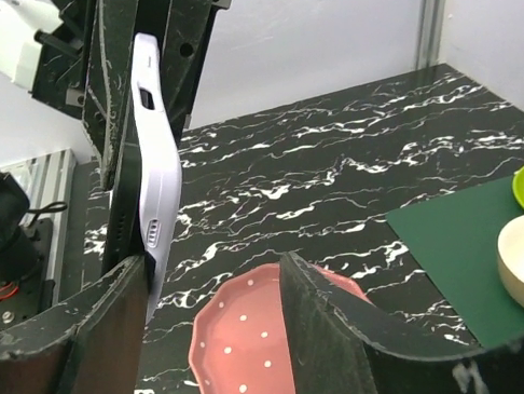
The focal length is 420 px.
fingertips to the pink plate located at (238, 348) under 20 cm? Reply YES or NO.
NO
